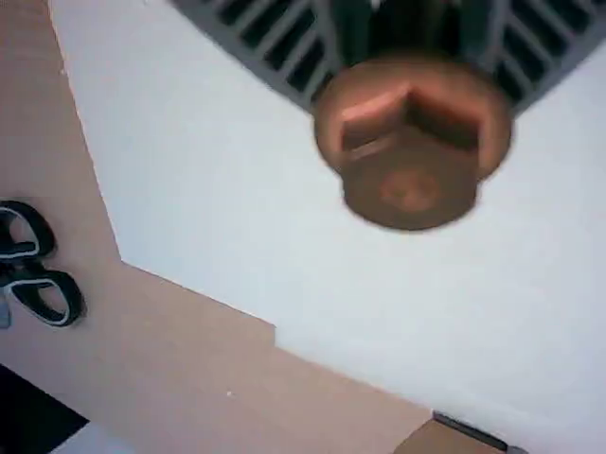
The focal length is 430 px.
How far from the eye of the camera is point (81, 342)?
0.191 metres

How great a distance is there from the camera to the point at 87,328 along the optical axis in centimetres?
19.2

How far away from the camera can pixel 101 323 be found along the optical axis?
7.69 inches

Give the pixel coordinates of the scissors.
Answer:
(34, 266)
